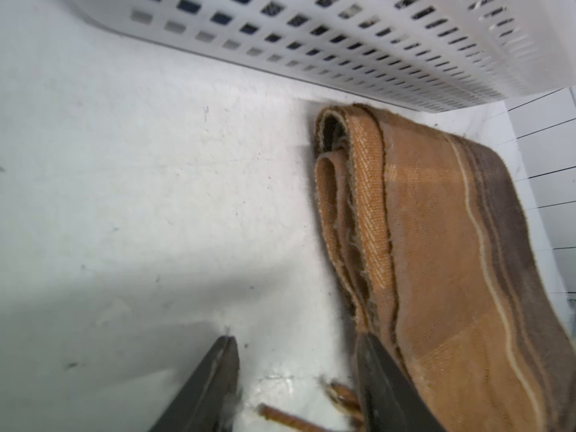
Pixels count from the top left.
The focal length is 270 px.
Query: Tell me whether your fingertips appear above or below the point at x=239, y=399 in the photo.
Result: Above.
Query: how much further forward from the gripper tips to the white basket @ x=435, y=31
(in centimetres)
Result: 6.1 cm.
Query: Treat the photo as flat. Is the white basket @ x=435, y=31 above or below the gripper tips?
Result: Above.
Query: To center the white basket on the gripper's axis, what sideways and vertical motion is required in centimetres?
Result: Right 6.1 cm, then up 9.2 cm.
